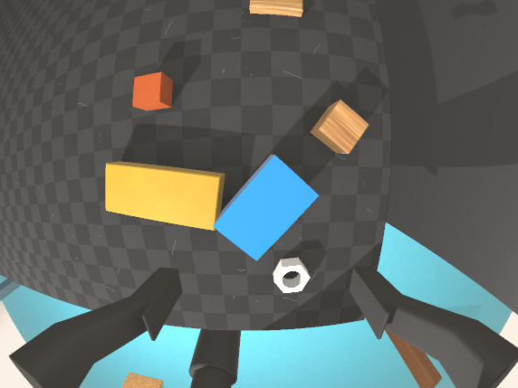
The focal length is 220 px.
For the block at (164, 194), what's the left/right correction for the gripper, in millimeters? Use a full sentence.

For the fingers to line up with the block at (164, 194), the hand should shift 105 millimeters to the left.

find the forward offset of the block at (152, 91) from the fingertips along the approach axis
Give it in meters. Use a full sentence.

In the pointing direction, the distance still to close between the jaws and the block at (152, 91) is 0.123 meters.

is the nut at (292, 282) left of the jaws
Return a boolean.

False

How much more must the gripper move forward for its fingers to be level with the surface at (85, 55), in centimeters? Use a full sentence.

In the pointing direction, the distance still to close between the jaws and the surface at (85, 55) is 15.1 centimeters.

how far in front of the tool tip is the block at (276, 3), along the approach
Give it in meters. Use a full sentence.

In the pointing direction, the distance still to close between the jaws and the block at (276, 3) is 0.140 meters.

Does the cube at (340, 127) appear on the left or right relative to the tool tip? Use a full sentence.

For alignment with the cube at (340, 127), the direction of travel is right.

